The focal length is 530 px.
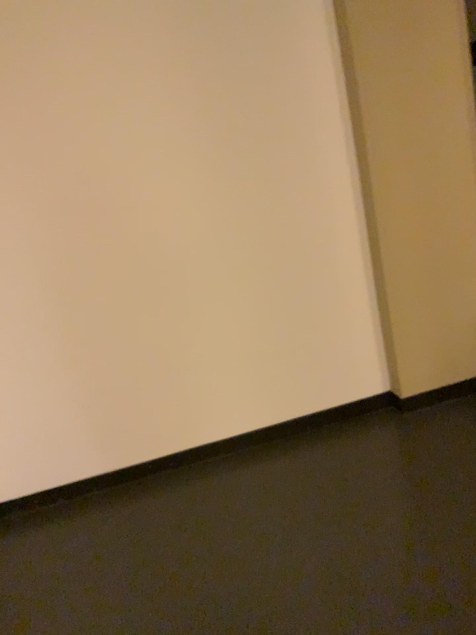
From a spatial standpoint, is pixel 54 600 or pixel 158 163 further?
pixel 158 163

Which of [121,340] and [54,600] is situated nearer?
[54,600]

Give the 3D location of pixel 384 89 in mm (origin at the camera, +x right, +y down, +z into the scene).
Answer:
(702, -1053, 2541)

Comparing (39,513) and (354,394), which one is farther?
(354,394)

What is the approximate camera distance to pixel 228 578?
2.00 m

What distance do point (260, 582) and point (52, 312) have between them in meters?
1.52

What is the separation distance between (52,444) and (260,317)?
1.24 m

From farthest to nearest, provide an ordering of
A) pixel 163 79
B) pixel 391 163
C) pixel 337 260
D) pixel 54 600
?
1. pixel 337 260
2. pixel 391 163
3. pixel 163 79
4. pixel 54 600

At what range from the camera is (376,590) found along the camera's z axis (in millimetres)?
1812

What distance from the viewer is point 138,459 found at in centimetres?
283

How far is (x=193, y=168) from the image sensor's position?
101 inches

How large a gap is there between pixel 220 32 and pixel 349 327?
160cm

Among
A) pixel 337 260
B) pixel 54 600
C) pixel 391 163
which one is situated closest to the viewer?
pixel 54 600

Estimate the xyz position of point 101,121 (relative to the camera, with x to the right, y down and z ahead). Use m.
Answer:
(-0.61, -0.86, 2.43)

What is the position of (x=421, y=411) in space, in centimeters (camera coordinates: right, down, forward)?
(100, 55, 289)

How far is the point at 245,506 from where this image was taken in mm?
2420

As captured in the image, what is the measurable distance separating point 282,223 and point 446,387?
51.9 inches

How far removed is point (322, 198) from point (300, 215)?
5.7 inches

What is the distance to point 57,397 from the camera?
2.66m

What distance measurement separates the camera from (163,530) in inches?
93.0

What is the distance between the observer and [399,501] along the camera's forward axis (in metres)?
2.22

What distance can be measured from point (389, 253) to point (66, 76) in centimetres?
174

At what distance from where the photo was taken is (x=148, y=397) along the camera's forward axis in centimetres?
276
